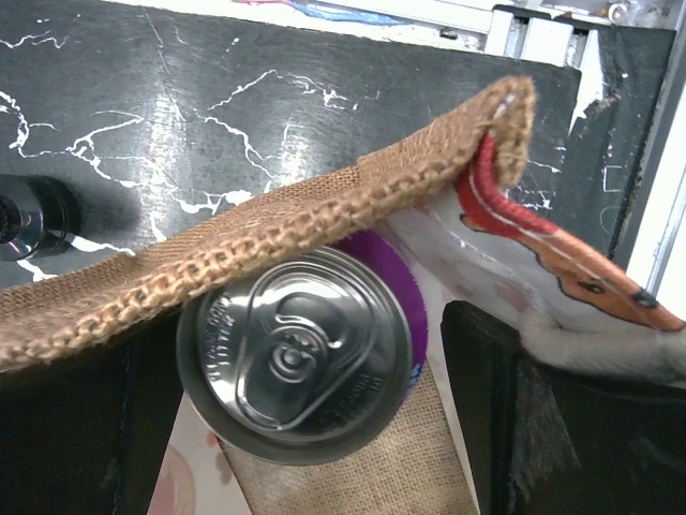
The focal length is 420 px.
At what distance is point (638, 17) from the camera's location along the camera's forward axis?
21.2cm

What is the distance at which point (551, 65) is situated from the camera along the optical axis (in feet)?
0.625

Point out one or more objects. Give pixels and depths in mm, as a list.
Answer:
- cream bag handle (599, 343): 65 mm
- purple beverage can (295, 353): 92 mm

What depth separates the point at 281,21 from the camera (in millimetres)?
204

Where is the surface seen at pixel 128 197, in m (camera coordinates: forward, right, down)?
(0.207, -0.107, -0.031)

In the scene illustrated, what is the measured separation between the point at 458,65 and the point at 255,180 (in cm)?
10.8

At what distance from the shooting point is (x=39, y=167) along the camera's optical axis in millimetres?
207

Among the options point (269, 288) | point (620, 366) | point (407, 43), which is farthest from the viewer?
point (407, 43)

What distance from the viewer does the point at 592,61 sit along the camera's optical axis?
0.204 m

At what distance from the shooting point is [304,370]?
0.093 meters

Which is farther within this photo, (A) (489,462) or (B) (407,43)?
(B) (407,43)

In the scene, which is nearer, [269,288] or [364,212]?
[364,212]

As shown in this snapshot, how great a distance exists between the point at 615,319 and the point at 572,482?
0.098 ft

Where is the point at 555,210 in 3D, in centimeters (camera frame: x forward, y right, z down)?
(21.3, 10.8, -2.6)

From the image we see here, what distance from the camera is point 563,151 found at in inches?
7.69

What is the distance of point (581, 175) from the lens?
0.211 metres

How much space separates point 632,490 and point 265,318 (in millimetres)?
70

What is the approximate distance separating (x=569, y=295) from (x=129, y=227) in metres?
0.203
